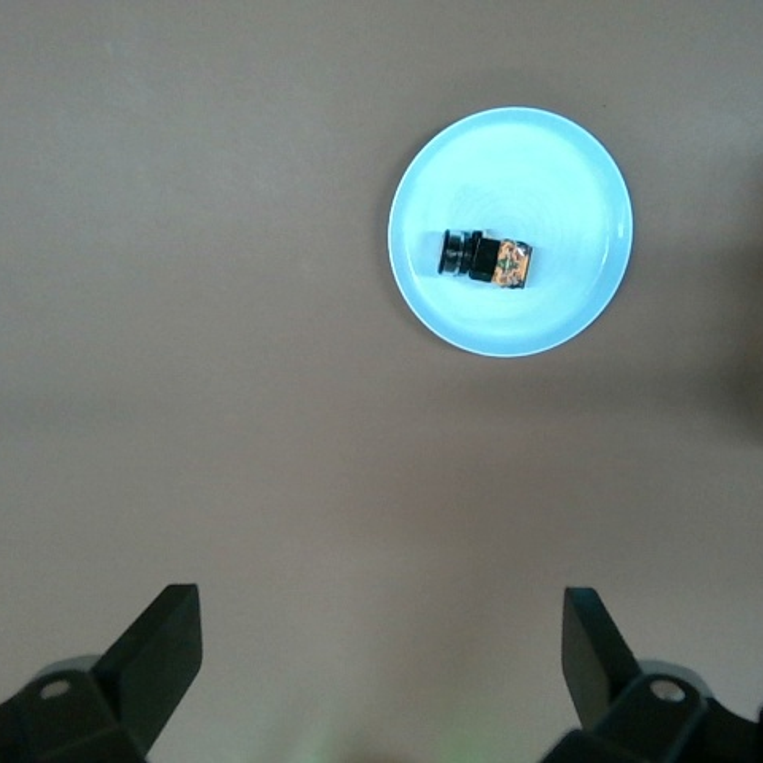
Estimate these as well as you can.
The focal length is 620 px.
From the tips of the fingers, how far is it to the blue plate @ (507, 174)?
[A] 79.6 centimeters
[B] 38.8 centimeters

[B]

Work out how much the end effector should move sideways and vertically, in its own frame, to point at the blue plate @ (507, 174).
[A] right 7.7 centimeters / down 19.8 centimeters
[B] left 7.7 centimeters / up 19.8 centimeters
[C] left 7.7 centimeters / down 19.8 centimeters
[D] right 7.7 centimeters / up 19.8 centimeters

[D]

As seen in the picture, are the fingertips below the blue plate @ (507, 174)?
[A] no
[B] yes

[B]

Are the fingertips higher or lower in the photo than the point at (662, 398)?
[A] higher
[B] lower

[B]

